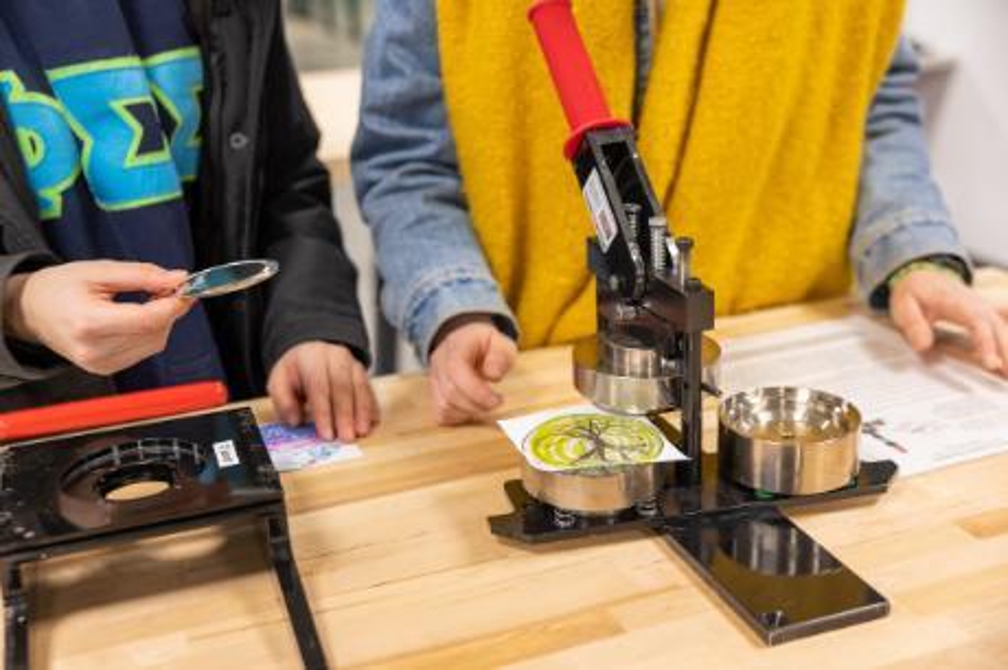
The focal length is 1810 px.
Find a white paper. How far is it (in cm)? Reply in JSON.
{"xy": [540, 419], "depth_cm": 120.9}
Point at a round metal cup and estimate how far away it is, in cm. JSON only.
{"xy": [594, 487], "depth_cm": 113.3}
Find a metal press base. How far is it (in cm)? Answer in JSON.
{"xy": [735, 550], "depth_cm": 111.8}
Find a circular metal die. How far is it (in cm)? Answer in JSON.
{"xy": [634, 373], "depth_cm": 115.5}
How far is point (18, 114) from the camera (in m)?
1.352
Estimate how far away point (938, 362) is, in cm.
140.7
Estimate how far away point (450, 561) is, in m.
1.130
